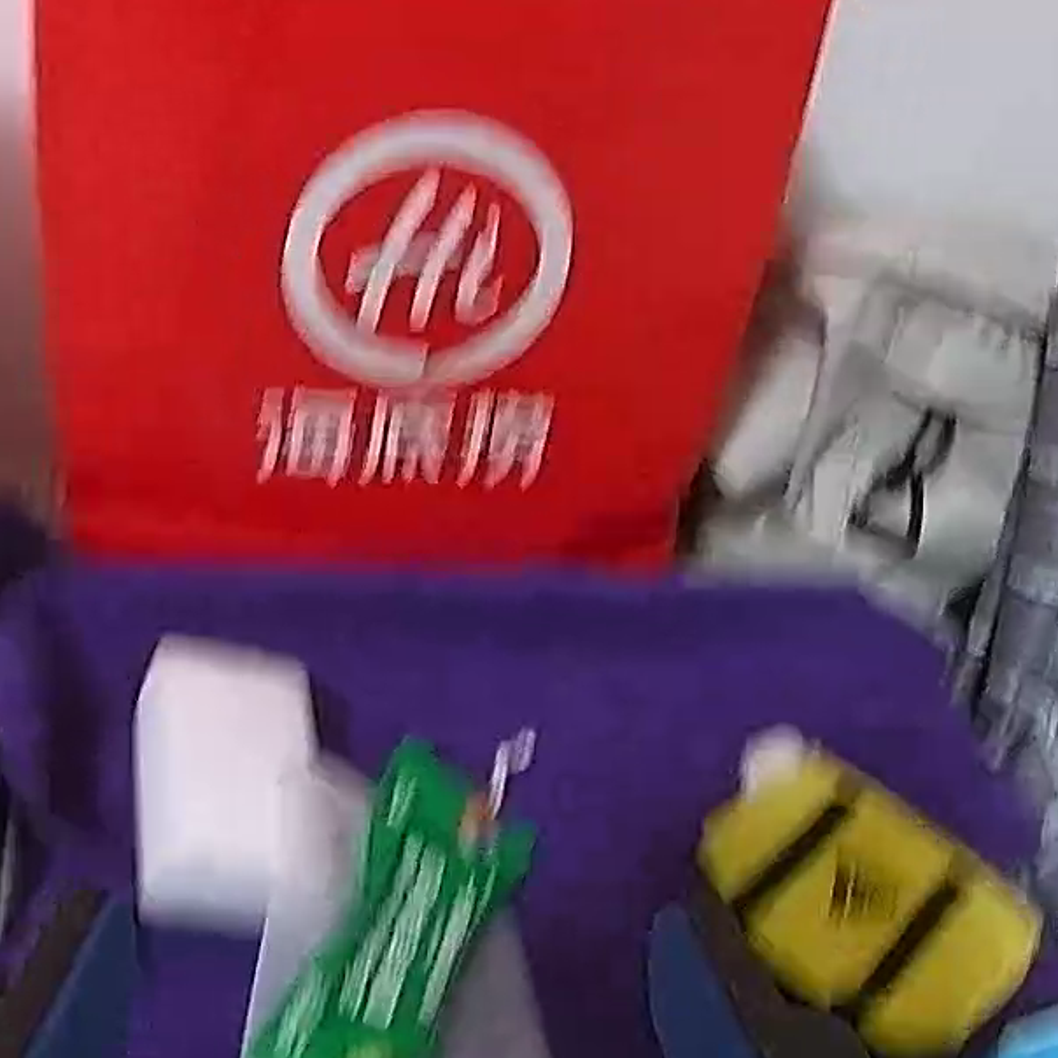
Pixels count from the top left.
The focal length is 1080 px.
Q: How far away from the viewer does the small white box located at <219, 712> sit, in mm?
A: about 321 mm
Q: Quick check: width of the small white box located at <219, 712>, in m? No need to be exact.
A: about 0.04 m
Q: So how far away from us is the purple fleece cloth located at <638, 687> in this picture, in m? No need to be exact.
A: about 0.40 m
